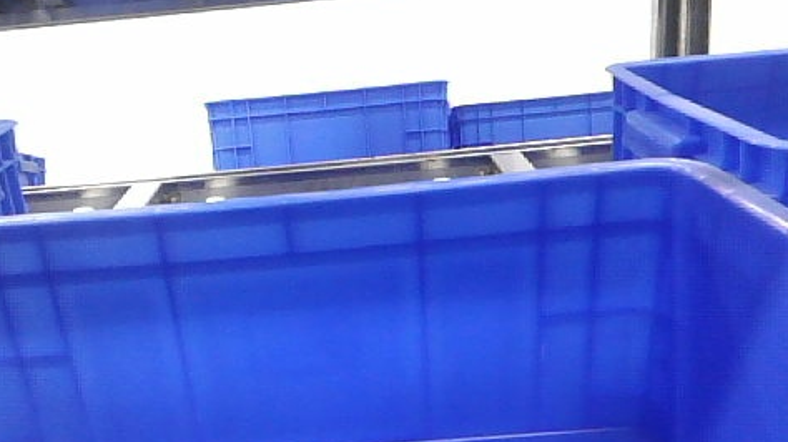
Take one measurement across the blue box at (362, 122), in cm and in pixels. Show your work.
Physical size: about 42.7 cm
Opposite edges: (211, 137), (448, 114)
Size in the image = sqrt((448 - 211)^2 + (137 - 114)^2) = 238 px
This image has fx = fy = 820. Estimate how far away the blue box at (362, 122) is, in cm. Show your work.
Distance from the camera = focal length * physical size / size in the image = 820 * 42.7 / 238 = 147.1 cm
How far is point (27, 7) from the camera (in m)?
1.991
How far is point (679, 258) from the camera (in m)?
0.427
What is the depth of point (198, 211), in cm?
43.3
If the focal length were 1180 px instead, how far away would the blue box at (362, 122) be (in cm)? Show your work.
Distance from the camera = focal length * physical size / size in the image = 1180 * 42.7 / 238 = 211.7 cm
